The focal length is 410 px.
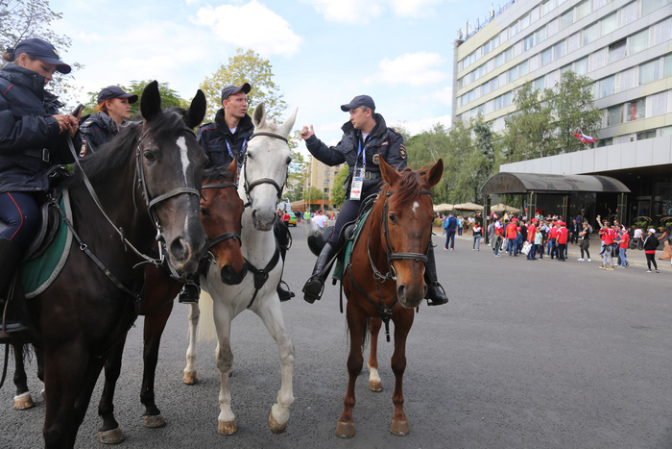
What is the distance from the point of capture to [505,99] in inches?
2279

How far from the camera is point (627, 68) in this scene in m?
38.7

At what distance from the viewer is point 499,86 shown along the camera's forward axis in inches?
2351

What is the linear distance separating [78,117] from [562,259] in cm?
2053

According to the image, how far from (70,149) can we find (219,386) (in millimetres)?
2863

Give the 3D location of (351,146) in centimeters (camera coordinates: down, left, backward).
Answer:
(-87, -18, -453)

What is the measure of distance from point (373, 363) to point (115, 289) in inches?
121

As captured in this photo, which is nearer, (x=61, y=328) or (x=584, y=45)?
(x=61, y=328)

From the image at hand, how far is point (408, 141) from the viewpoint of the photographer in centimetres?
6862

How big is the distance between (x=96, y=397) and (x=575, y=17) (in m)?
56.5

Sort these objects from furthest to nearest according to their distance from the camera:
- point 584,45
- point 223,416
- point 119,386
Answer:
point 584,45 > point 119,386 > point 223,416

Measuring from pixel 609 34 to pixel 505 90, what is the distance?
57.5 ft

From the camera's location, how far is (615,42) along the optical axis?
40094 mm

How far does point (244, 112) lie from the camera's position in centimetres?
417

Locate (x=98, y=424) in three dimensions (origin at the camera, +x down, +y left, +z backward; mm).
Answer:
(1721, 2048, -3492)

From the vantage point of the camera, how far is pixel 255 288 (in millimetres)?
3521

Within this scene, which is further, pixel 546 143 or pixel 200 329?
pixel 546 143

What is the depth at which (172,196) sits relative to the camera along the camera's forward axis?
6.67ft

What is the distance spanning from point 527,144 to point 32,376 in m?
45.7

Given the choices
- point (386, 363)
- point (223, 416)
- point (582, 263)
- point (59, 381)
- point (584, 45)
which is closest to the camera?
point (59, 381)

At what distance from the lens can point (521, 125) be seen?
42.3 meters

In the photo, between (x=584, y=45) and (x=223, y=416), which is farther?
(x=584, y=45)

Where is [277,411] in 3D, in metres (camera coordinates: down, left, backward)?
(1.51, 0.47, -3.26)
